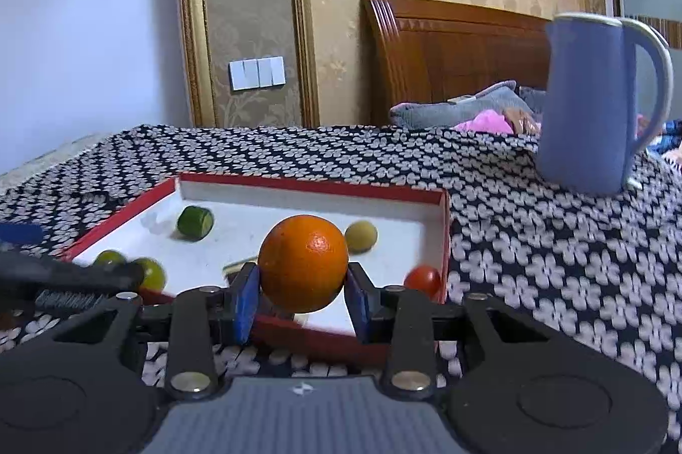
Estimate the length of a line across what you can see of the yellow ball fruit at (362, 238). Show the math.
True size: about 2.8 cm
Opposite edges: (357, 221), (366, 252)
Size in pixels = sqrt((366 - 357)^2 + (252 - 221)^2) = 32 px
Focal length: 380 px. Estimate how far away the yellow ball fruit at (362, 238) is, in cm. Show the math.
Distance = focal length * true size / size in pixels = 380 * 2.8 / 32 = 33.2 cm
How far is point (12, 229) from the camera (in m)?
0.22
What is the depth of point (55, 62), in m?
0.91
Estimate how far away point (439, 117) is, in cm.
118.5
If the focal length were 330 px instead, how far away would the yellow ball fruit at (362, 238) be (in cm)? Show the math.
Distance = focal length * true size / size in pixels = 330 * 2.8 / 32 = 28.9 cm
